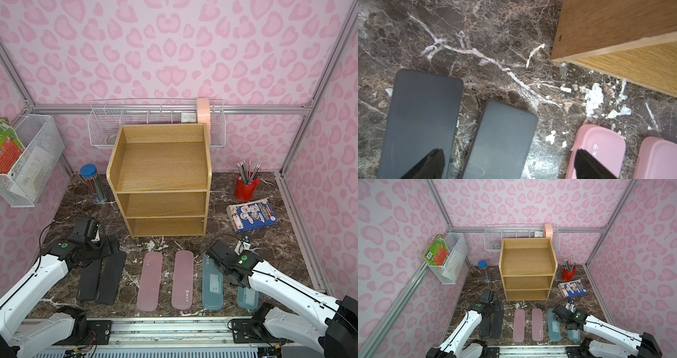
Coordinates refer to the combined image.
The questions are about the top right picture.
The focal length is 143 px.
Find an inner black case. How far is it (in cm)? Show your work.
Position in the image: (499, 143)
Opposite edges: (469, 150), (523, 167)
Span in the image = √((523 - 469)² + (167 - 150)²) = 57 px
Actual span ≈ 6.7 cm
Depth = focal length · actual span / span in the image = 143 · 6.7 / 57 = 16.8 cm
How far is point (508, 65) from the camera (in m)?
0.195
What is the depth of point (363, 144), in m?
0.163
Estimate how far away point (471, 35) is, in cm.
18.6
